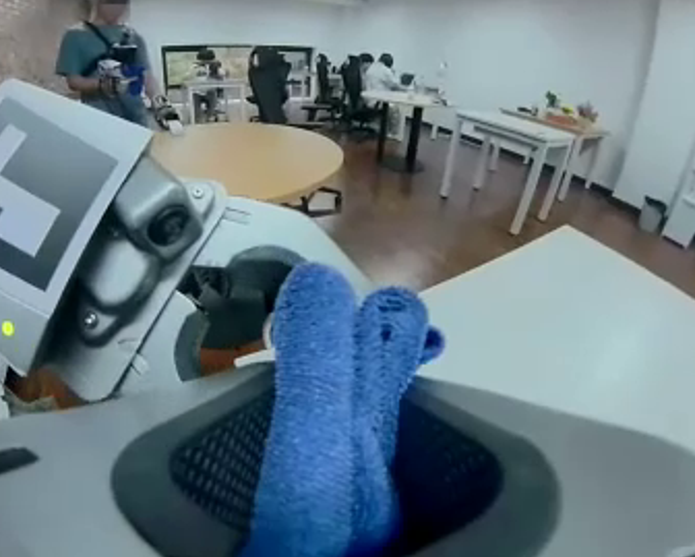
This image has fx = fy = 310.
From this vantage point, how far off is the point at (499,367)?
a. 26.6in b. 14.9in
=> b. 14.9in
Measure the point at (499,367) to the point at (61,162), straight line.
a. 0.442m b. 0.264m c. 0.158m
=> a. 0.442m
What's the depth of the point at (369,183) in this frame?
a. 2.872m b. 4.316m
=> a. 2.872m
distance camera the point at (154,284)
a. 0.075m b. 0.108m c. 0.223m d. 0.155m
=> b. 0.108m
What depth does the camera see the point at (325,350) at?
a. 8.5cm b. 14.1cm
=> a. 8.5cm
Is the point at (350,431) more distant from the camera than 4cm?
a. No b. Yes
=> b. Yes
